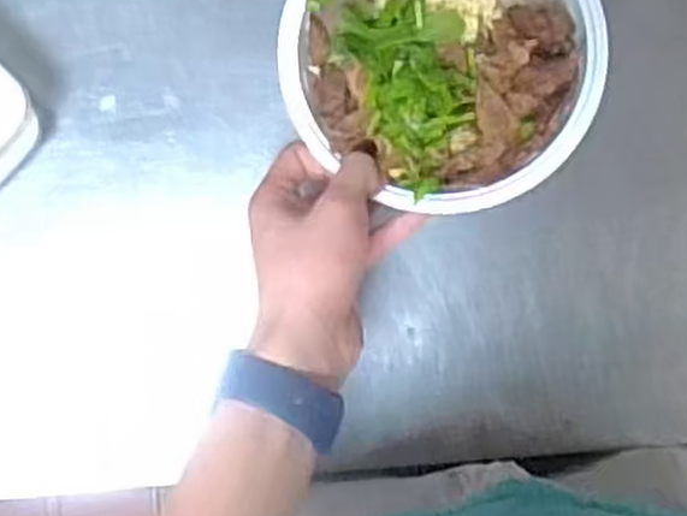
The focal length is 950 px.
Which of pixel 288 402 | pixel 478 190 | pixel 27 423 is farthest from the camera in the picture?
pixel 27 423

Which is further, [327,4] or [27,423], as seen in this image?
[27,423]

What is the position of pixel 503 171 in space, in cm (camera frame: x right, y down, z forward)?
(8.5, -4.7, 50.9)

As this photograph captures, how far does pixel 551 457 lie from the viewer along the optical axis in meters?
0.614

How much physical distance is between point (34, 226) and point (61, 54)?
0.110 meters

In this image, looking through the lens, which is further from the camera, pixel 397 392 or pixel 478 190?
pixel 397 392

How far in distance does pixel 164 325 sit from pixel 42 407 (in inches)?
3.51

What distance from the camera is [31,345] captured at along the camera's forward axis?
1.946 feet

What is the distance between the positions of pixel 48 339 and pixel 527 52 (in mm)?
339

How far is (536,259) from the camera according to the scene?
1.997ft

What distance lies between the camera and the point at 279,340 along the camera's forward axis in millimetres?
432

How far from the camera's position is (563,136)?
0.502 meters

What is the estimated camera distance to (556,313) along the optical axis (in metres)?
0.612

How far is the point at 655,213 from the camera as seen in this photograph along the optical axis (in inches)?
24.13

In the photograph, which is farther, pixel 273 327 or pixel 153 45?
pixel 153 45

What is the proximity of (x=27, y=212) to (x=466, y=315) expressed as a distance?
284mm

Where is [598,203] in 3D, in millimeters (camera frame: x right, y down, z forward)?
(161, -35, 611)

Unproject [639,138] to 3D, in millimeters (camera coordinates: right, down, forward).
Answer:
(188, -77, 609)

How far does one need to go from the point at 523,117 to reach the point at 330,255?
5.55 inches

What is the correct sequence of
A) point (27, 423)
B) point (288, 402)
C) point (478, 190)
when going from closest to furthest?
point (288, 402) < point (478, 190) < point (27, 423)

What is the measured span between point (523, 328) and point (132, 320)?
24.8 centimetres

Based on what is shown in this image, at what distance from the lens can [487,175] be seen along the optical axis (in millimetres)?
509

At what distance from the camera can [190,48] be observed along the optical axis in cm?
60.1
